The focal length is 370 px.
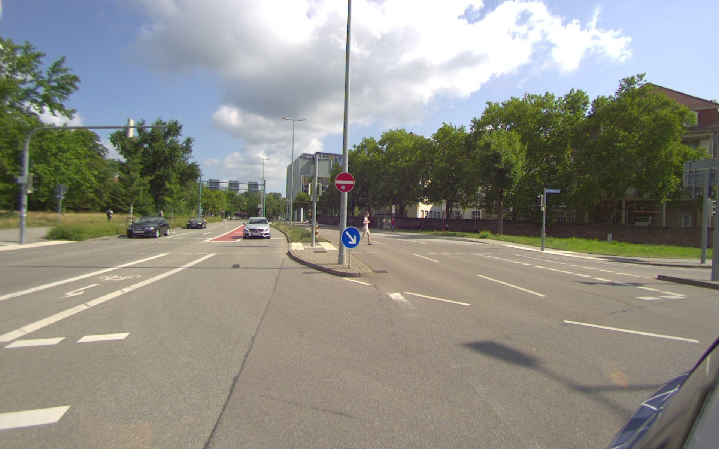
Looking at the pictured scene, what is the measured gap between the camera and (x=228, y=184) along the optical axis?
2553 inches

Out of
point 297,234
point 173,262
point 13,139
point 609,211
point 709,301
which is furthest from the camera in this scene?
point 609,211

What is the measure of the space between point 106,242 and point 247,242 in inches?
285

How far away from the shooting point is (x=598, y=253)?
2066cm

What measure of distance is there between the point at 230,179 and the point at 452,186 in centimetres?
3747

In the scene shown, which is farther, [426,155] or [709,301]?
[426,155]

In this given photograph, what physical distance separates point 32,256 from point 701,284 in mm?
20265

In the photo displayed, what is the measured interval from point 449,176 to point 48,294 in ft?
191

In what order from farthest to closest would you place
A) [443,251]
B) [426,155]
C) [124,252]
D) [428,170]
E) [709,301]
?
[428,170] → [426,155] → [443,251] → [124,252] → [709,301]

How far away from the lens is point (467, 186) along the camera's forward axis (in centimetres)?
5219

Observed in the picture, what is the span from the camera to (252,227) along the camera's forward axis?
24.8m

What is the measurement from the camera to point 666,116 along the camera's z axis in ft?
129

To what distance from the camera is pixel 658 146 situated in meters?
39.7

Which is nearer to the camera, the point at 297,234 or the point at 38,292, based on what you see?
the point at 38,292

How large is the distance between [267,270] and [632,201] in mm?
61245

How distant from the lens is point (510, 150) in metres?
33.0

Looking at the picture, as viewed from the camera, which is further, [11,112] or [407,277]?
[11,112]

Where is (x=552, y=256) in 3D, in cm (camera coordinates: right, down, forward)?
(906, 159, 1699)

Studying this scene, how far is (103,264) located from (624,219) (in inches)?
2414

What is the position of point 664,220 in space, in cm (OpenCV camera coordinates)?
(4313, 2, 5181)

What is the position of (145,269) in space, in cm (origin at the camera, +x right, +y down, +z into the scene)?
(-592, 134, 1053)

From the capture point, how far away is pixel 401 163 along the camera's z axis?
61.7 meters

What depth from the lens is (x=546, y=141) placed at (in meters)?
45.8
